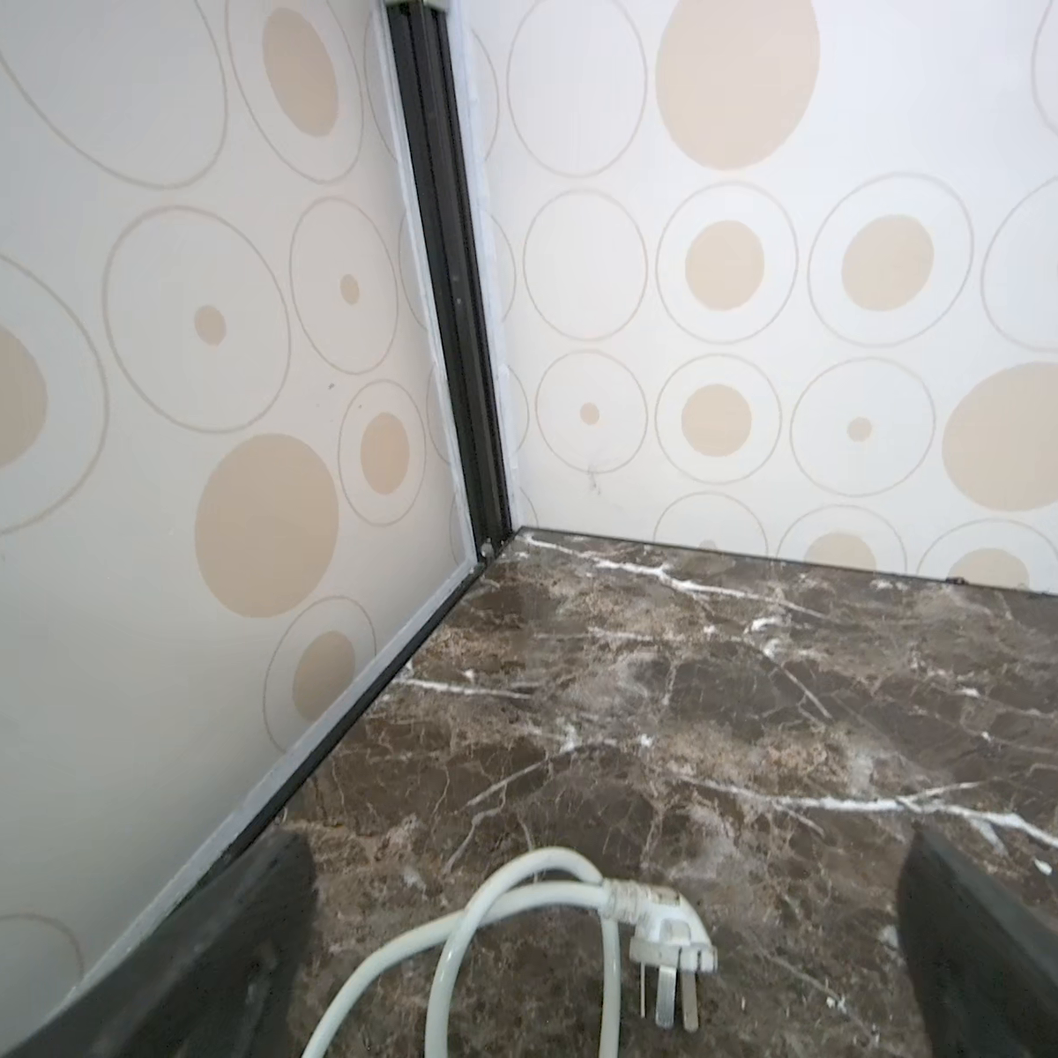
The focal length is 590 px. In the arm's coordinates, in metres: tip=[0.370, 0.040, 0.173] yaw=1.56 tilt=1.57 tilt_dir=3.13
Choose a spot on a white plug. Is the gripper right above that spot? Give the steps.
White plug: at (669, 935)
Where the gripper would land: below the image
Offset right in the image ~ 0.018 m
Offset up in the image ~ 0.069 m
Image right, in the arm's axes = (cos(yaw), sin(yaw)) = (cos(1.56), sin(1.56)) = (0.011, 1.000)
Image up, in the arm's axes = (-sin(yaw), cos(yaw)) = (-1.000, 0.011)
Move = offset right * image right + offset up * image up = 0.018 * (0.011, 1.000) + 0.069 * (-1.000, 0.011) = (-0.069, 0.019) m
New position = tip + move = (0.370, 0.040) + (-0.069, 0.019) = (0.301, 0.059) m
Length of the move = sqrt((-0.069)**2 + 0.019**2) = 0.072 m
Lined up (within 0.02 m)? 0.072 >= 0.02, so no
